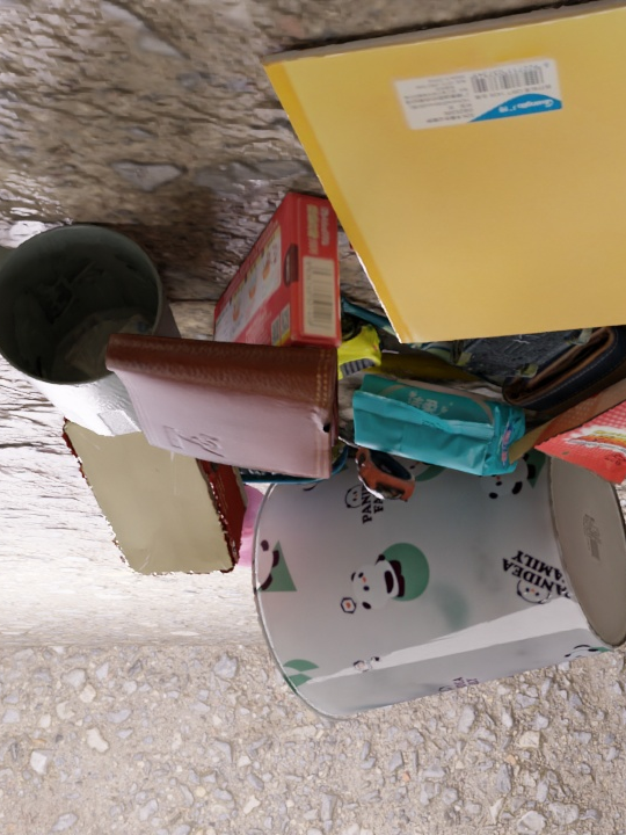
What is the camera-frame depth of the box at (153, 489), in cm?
72.5
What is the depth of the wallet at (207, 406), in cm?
51.3
